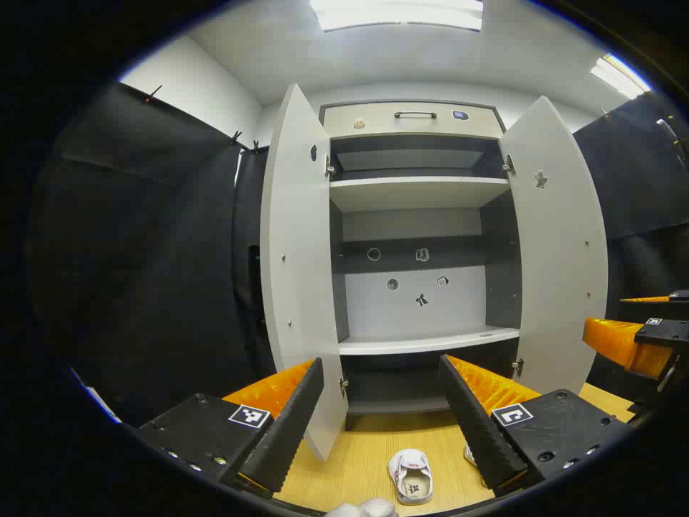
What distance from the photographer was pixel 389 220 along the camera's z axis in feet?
2.527

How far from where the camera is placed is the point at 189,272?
0.838 meters

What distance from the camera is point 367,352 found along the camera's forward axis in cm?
47.9

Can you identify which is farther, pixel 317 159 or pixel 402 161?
pixel 402 161

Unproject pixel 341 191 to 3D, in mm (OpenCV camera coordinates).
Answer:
(-12, -211, 615)

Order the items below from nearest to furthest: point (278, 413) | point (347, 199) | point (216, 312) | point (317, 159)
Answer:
point (278, 413) < point (317, 159) < point (347, 199) < point (216, 312)

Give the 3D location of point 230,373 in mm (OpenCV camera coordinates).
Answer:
(-582, 605, 876)

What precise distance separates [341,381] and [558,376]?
0.502 m

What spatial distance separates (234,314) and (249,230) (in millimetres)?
493

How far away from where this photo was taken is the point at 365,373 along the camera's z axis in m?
0.666

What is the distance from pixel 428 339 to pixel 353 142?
2.298ft

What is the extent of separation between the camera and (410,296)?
0.743 m

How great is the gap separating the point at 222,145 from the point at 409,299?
1.342m

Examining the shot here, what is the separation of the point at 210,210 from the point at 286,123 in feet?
2.940

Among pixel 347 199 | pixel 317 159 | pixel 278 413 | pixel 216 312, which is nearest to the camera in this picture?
pixel 278 413

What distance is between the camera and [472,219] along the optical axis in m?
0.718

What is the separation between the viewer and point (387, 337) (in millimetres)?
711

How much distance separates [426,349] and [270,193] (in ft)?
1.521

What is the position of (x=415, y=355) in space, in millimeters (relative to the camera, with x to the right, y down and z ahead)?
(226, 368, 677)

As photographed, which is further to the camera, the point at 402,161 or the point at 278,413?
the point at 402,161

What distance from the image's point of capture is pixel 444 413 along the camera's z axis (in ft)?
1.569

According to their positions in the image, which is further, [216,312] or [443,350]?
[216,312]

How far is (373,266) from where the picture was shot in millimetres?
770
